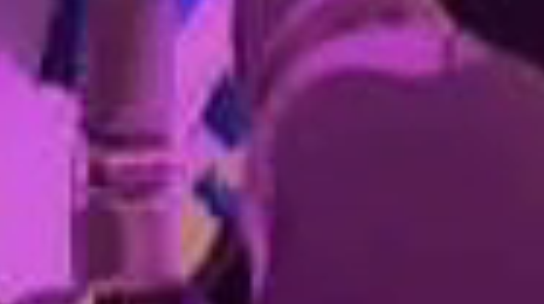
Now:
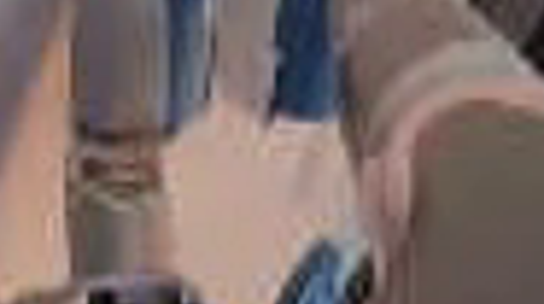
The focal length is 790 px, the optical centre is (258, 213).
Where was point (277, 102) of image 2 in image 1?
[50, 59]
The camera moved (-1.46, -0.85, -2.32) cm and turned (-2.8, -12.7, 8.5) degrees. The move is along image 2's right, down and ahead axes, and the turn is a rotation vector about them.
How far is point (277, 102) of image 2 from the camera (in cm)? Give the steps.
Same point in image 1: (50, 59)
Lens distortion: too large to triangulate
Depth ≈ 18.2 cm
